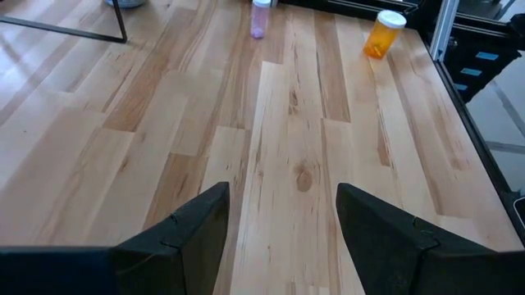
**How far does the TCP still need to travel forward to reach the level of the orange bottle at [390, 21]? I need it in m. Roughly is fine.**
Approximately 0.38 m

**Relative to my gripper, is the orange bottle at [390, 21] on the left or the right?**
Right

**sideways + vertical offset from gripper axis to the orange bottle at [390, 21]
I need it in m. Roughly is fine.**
Right by 0.19 m; up by 0.11 m

